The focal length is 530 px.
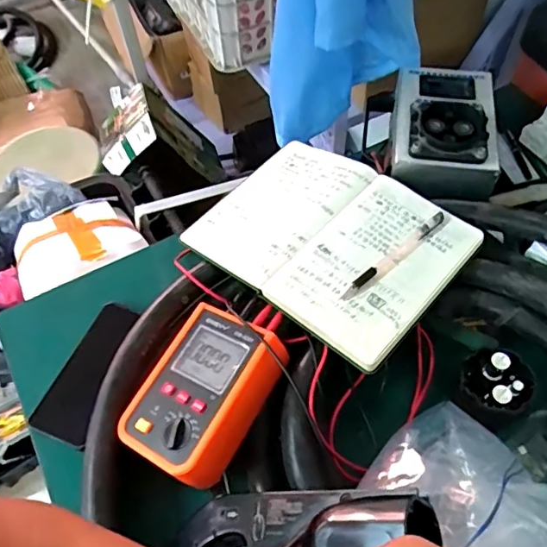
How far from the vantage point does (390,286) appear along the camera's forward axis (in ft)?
1.805

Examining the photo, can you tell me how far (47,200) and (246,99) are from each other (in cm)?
80.5

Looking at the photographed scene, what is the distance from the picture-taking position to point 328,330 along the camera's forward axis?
1.737 feet

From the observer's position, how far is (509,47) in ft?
3.171

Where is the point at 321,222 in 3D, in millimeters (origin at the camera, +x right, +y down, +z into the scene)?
(54, -58, 601)

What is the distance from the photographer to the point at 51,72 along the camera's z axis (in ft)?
7.101

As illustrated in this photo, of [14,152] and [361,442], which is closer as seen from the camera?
[361,442]

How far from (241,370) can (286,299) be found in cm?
9.0

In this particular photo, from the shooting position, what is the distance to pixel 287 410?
20.02 inches

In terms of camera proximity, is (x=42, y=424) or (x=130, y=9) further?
(x=130, y=9)

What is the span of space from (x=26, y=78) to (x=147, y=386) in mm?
1809

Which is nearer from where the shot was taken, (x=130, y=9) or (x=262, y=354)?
(x=262, y=354)

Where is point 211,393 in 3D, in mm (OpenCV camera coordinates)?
(-58, 114, 506)

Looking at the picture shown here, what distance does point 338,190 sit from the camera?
24.80 inches

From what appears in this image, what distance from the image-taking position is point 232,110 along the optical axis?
1783 millimetres

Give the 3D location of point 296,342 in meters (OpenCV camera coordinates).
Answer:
(0.024, 0.072, 0.556)

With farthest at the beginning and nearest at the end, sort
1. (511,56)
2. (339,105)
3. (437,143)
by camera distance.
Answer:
(511,56)
(339,105)
(437,143)

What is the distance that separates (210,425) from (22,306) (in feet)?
1.101

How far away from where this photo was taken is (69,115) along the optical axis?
172.7 cm

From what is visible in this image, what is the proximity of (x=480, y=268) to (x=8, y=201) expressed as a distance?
0.982 m

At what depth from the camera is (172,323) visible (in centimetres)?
58.7

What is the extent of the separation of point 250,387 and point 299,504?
0.390 ft

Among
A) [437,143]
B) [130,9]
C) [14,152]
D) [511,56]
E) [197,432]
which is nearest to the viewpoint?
[197,432]
